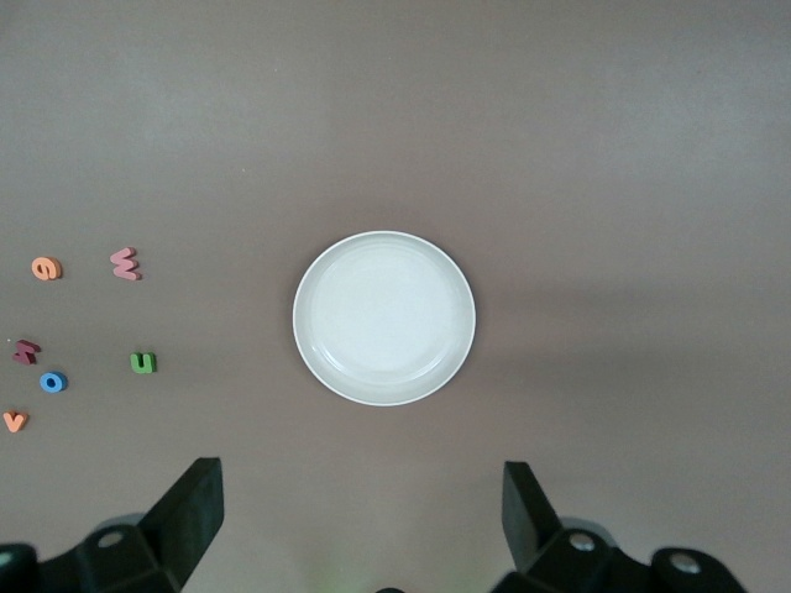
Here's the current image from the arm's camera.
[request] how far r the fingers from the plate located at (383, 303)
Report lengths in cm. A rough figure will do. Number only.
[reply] 37
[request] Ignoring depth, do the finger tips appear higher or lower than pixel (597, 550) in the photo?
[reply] higher
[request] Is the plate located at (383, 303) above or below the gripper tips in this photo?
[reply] above
